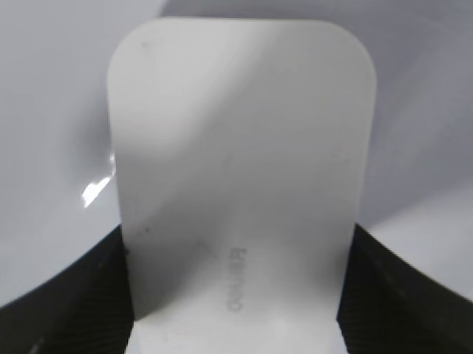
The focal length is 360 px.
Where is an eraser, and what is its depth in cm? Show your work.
Position in the image: (241, 169)
Edges: (117, 185), (361, 185)
Size in the image = 361 - 117 = 244 px
Actual size: about 6.1 cm
Distance = focal length * actual size / size in the image = 360 * 6.1 / 244 = 9.0 cm
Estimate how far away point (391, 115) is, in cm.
10.8
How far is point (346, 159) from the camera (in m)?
0.086
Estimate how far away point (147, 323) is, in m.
0.108
